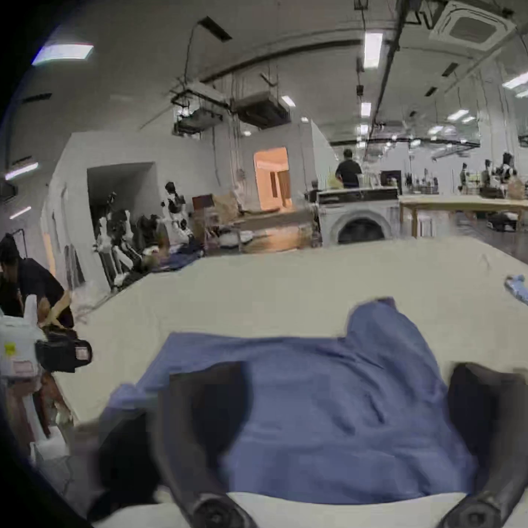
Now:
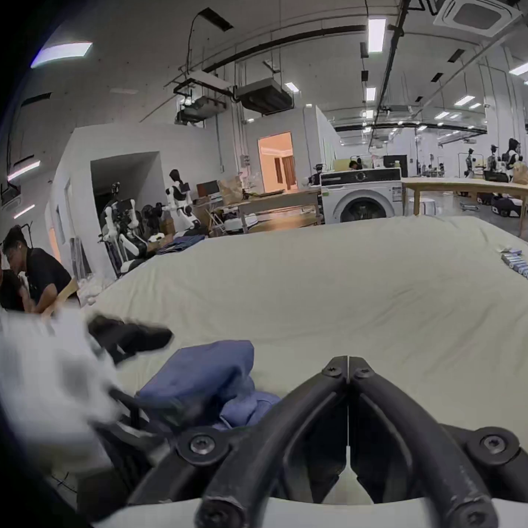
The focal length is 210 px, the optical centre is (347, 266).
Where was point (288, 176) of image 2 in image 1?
[283, 190]
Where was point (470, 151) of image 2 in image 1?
[464, 165]
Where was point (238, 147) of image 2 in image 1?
[234, 161]
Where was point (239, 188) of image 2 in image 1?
[235, 204]
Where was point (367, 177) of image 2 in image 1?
[365, 197]
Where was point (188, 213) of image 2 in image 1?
[183, 226]
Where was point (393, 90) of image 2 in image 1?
[388, 104]
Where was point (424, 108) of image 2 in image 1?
[418, 123]
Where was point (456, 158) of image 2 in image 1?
[450, 172]
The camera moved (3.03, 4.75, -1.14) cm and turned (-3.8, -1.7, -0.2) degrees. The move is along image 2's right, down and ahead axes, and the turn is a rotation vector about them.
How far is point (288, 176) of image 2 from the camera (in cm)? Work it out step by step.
Same point in image 1: (283, 190)
Lens distortion: too large to triangulate
Estimated depth ≈ 613.0 cm
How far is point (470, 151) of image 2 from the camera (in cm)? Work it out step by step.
Same point in image 1: (464, 165)
Lens distortion: too large to triangulate
Estimated depth ≈ 495.7 cm
